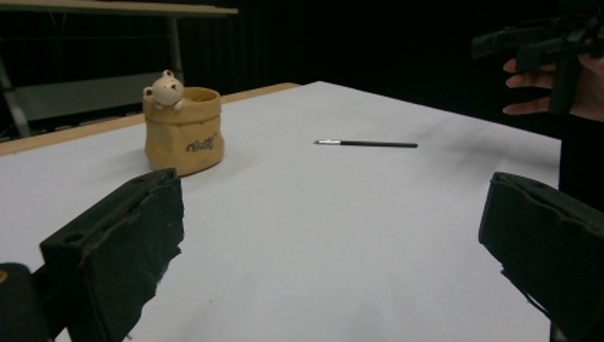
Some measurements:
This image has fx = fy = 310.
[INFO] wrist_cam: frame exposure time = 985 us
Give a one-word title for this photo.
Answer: Tabletop
If you measured from the camera, how much farther would pixel (104, 23) be than pixel (262, 130), in millimetres? Answer in a sentence.
Answer: With pixel (262, 130) set to zero depth, pixel (104, 23) sits at 1043mm.
Which one is closer up, pixel (507, 302) or the stick at (366, 143)? Answer in a sentence.
Answer: Measured from the camera, the closer of pixel (507, 302) and the stick at (366, 143) is pixel (507, 302).
Does the camera see pixel (57, 154) from a shorter distance than pixel (242, 282)? Yes or no?
Answer: No
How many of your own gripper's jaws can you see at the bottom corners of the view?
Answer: Two jaws
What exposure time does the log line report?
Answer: 985 us
Need depth of pixel (258, 77) from the camera. Measure in millimetres. Answer in a sentence.
Answer: Pixel (258, 77) sits 2746mm from the camera.
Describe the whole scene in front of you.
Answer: A white tabletop holds a tan, sack-shaped pot with a small pale animal figure on its rim, and a thin dark brush-like tool lies nearby. Dark gripper jaws frame the view on both sides, and a person's hand holding a black device is at the upper right. The background is mostly dark, with a shelf or table at the upper left.
